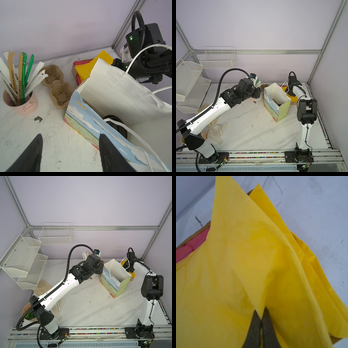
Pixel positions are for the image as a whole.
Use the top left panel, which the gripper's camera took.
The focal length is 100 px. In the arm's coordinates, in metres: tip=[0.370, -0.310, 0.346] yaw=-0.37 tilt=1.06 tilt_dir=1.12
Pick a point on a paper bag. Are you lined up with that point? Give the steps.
Paper bag: pixel (86, 128)
Spot straight below the gripper: (59, 150)
Error right in the image ≈ 0.071 m
Error up in the image ≈ 0.048 m
Image right, in the arm's axes = (cos(yaw), sin(yaw)) = (cos(-0.37), sin(-0.37)) = (0.932, -0.362)
Image up, in the arm's axes = (-sin(yaw), cos(yaw)) = (0.362, 0.932)
Move = error right × image right + error up × image up = 0.071 × (0.932, -0.362) + 0.048 × (0.362, 0.932) = (0.084, 0.019) m
New position = tip + move = (0.370, -0.310) + (0.084, 0.019) = (0.454, -0.291) m
Distance to move = √(0.084² + 0.019²) = 0.086 m
Lined up (within 0.02 m)? 0.086 ≥ 0.02, so no
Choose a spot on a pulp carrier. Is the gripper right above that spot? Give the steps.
Pulp carrier: pixel (56, 89)
Spot straight below the gripper: (59, 150)
Error right in the image ≈ -0.027 m
Error up in the image ≈ 0.211 m
Image right, in the arm's axes = (cos(yaw), sin(yaw)) = (cos(-0.37), sin(-0.37)) = (0.932, -0.362)
Image up, in the arm's axes = (-sin(yaw), cos(yaw)) = (0.362, 0.932)
Move = error right × image right + error up × image up = -0.027 × (0.932, -0.362) + 0.211 × (0.362, 0.932) = (0.051, 0.206) m
New position = tip + move = (0.370, -0.310) + (0.051, 0.206) = (0.421, -0.104) m
Distance to move = √(0.051² + 0.206²) = 0.212 m
Lined up (within 0.02 m)? 0.212 ≥ 0.02, so no
